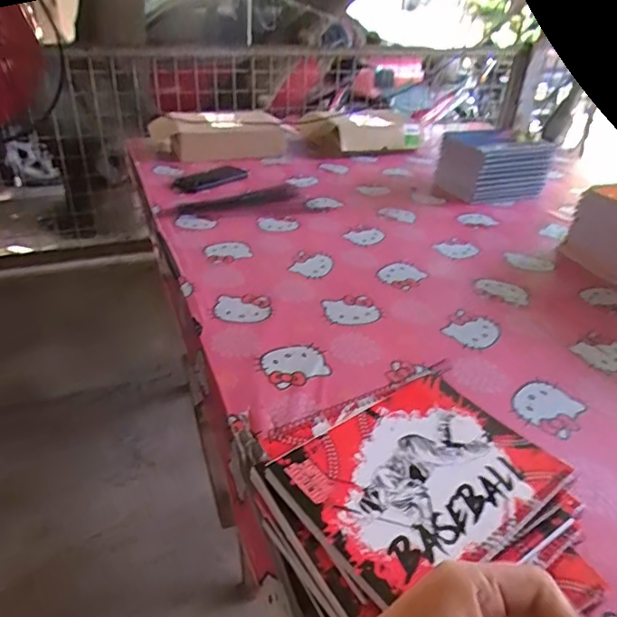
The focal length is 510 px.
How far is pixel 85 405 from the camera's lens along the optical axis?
1.625m

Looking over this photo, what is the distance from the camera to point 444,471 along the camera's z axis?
40.3 cm

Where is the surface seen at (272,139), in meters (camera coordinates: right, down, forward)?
(-0.094, -0.446, 1.348)

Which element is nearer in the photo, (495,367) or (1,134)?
(495,367)

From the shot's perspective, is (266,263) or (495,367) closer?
(495,367)

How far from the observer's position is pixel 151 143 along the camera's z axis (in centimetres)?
137.0

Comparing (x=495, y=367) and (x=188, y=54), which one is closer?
(x=495, y=367)

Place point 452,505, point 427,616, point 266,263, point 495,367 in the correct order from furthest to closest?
1. point 266,263
2. point 495,367
3. point 452,505
4. point 427,616

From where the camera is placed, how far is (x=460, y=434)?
0.435m

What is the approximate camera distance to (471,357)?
64.7 centimetres

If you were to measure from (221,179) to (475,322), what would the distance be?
688 millimetres

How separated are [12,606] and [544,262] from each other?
1.444m

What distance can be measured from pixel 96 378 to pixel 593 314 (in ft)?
4.666

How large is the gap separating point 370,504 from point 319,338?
1.019ft

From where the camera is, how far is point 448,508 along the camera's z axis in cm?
37.3

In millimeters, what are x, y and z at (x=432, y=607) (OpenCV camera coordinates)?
(56, 134, 229)

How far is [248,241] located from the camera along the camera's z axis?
36.04 inches

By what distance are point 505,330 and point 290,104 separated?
1264mm

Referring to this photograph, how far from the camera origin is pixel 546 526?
38.3 cm

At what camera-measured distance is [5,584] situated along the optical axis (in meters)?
1.270

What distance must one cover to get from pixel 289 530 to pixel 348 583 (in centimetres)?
5.7

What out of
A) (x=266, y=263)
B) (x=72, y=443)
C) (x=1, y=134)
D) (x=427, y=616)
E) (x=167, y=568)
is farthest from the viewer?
(x=72, y=443)

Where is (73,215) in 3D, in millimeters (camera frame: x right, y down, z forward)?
(-720, -284, 1564)
